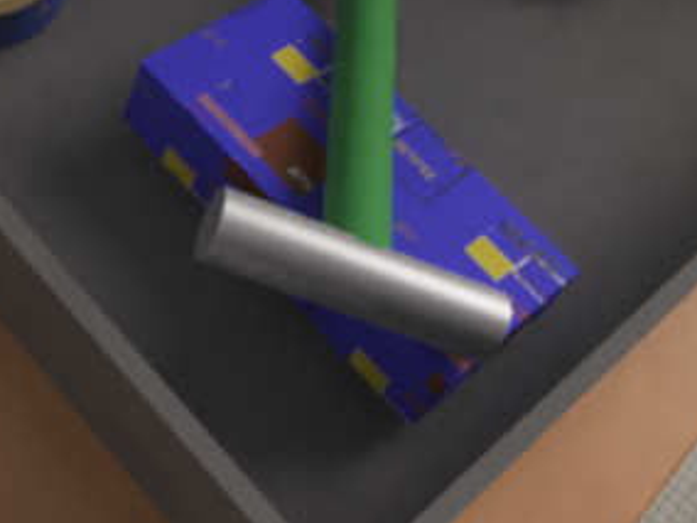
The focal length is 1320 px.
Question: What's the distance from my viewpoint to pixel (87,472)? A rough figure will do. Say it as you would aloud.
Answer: Forty-nine centimetres

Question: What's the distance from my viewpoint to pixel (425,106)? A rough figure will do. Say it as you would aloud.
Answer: Sixty centimetres

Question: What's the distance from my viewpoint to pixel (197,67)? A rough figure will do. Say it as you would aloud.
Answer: Fifty-two centimetres

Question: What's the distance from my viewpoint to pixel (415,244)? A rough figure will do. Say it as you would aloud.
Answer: Fifty-one centimetres

